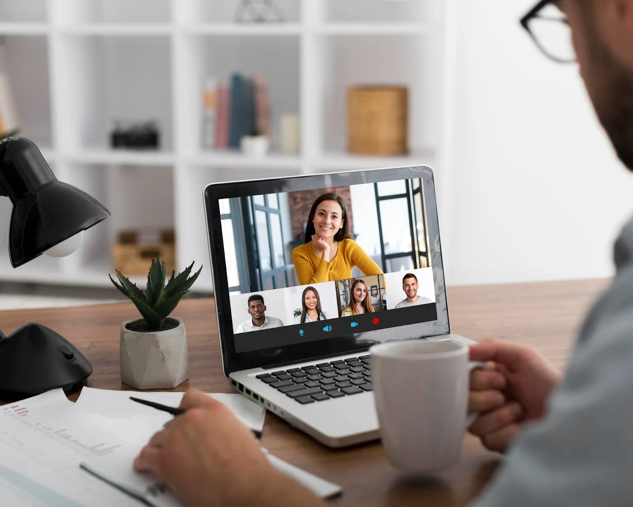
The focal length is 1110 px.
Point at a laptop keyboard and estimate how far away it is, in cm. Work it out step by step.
Position in the image: (322, 380)
Edge pixels: (261, 381), (370, 374)
Span in the image = √((370 − 261)² + (381 − 374)²) = 109 px
Actual span ≈ 12.2 cm
Distance = focal length × actual span / span in the image = 1110 × 12.2 / 109 = 124.2 cm
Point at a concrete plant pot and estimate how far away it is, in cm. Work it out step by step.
Position in the image: (154, 357)
Edge pixels: (121, 357), (188, 356)
Span in the image = √((188 − 121)² + (357 − 356)²) = 67 px
Actual span ≈ 7.7 cm
Distance = focal length × actual span / span in the image = 1110 × 7.7 / 67 = 127.6 cm
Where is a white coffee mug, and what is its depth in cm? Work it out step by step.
Position in the image: (423, 401)
Edge pixels: (420, 340), (424, 470)
Span in the image = √((424 − 420)² + (470 − 340)²) = 130 px
Actual span ≈ 12.0 cm
Distance = focal length × actual span / span in the image = 1110 × 12.0 / 130 = 102.5 cm
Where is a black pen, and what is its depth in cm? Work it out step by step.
Position in the image: (177, 411)
Edge pixels: (129, 397), (260, 435)
Span in the image = √((260 − 129)² + (435 − 397)²) = 136 px
Actual span ≈ 14.0 cm
Distance = focal length × actual span / span in the image = 1110 × 14.0 / 136 = 114.3 cm
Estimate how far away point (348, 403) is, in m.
1.17
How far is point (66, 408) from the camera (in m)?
1.19
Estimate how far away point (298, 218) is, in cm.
131.9
